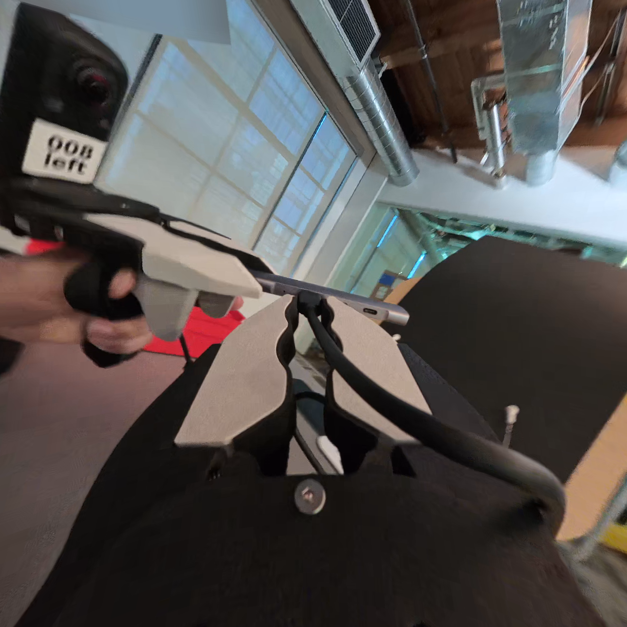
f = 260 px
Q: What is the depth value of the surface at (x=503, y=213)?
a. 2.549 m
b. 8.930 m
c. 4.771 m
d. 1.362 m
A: a
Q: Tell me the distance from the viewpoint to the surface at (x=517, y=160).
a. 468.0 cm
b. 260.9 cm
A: b
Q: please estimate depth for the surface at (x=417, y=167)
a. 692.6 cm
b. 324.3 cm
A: b
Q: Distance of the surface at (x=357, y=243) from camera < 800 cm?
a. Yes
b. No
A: a
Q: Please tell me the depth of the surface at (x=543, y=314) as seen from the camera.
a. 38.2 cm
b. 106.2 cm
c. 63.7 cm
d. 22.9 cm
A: a
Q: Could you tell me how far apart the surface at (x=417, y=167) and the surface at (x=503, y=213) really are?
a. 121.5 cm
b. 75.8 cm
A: a
